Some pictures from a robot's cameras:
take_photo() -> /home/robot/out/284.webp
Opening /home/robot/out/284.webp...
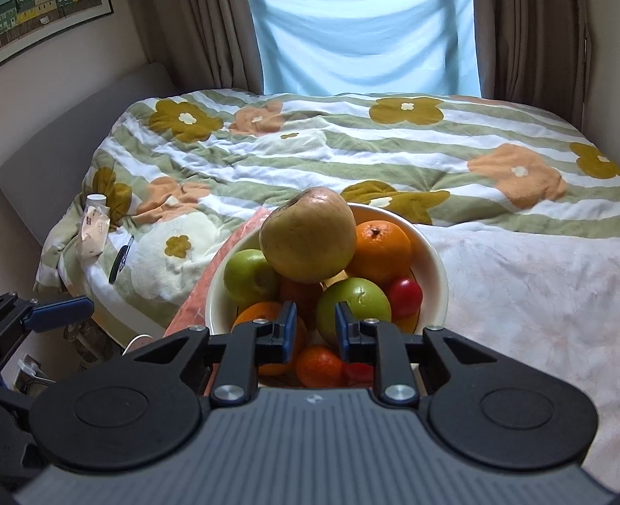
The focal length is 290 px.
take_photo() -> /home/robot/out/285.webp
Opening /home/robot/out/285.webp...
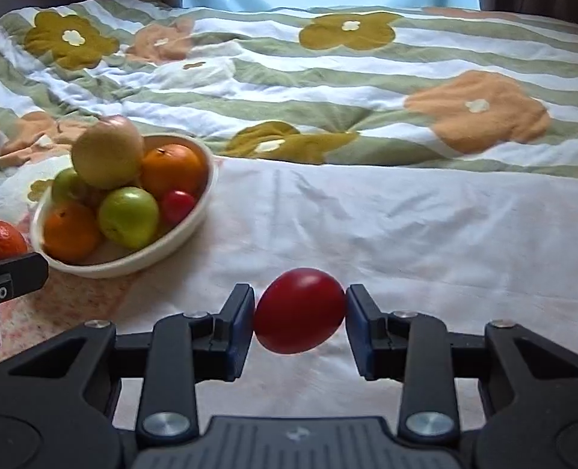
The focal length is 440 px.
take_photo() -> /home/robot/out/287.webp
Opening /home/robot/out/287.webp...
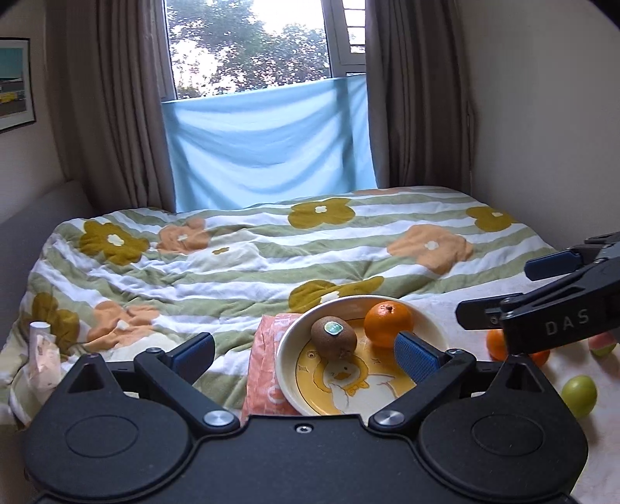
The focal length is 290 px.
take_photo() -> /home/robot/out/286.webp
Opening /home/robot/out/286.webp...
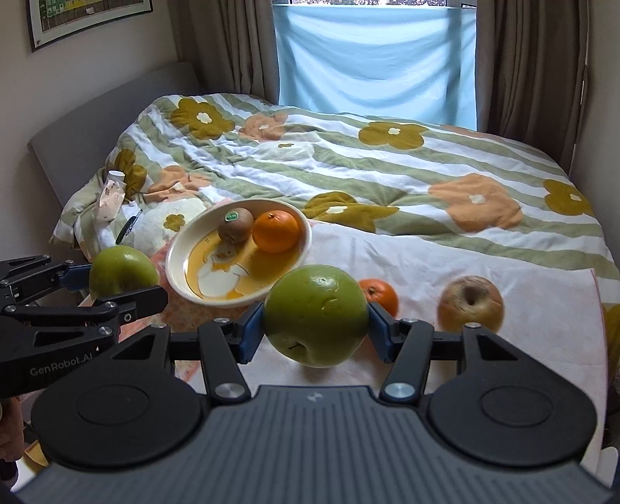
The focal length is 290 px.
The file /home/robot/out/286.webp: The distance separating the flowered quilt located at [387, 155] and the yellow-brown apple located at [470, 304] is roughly 79 centimetres.
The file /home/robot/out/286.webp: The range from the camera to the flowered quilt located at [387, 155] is 95 centimetres.
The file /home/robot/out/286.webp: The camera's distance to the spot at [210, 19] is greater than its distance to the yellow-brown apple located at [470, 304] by 98 centimetres.
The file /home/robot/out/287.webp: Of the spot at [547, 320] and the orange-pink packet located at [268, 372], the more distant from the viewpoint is the orange-pink packet located at [268, 372].
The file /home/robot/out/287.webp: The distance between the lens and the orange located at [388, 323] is 32 centimetres.
